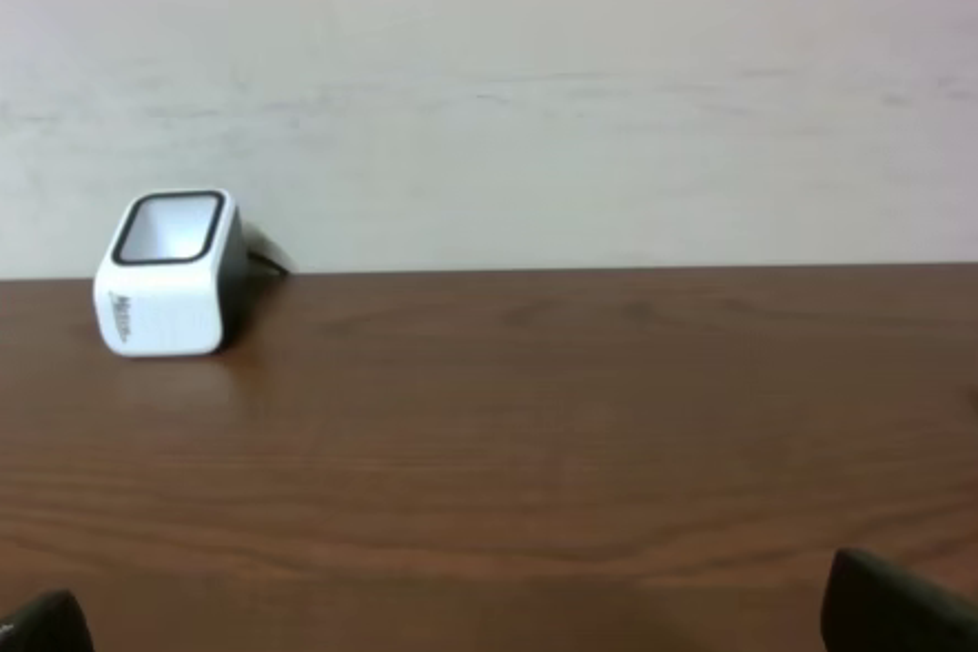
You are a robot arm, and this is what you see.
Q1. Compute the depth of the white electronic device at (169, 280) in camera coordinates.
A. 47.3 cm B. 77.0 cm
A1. A

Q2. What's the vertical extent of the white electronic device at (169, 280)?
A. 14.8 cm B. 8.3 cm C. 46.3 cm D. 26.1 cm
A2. B

